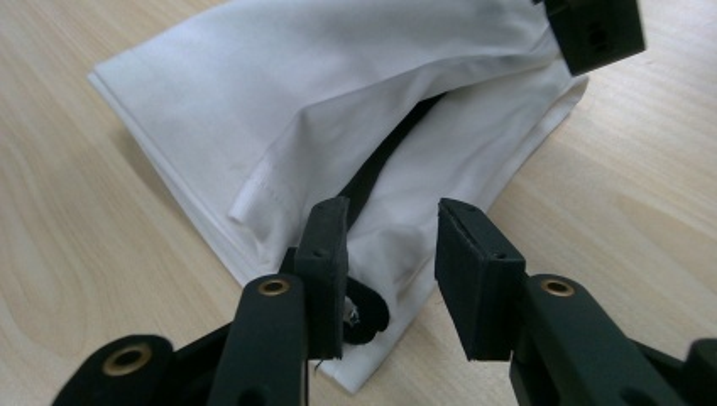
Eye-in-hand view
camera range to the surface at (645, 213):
14.8 cm
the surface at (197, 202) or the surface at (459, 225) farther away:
the surface at (197, 202)
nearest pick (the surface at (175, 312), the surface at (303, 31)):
the surface at (175, 312)
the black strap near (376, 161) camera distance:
15.5 cm
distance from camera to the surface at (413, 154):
15.4 cm
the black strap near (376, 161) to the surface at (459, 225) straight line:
7.5 cm
